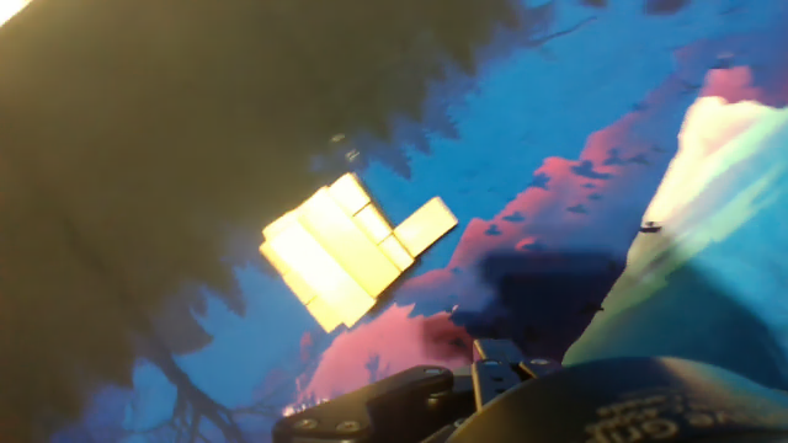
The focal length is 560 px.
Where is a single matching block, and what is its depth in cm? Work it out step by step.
Location: (426, 227)
Edge pixels: (414, 212), (436, 240)
Span in the image = √((436 - 414)² + (240 - 212)²) = 36 px
True span ≈ 2.6 cm
Depth = focal length × true span / span in the image = 560 × 2.6 / 36 = 40.4 cm
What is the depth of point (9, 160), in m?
0.43
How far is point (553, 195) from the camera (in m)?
0.44
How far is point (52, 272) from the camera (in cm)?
44.1
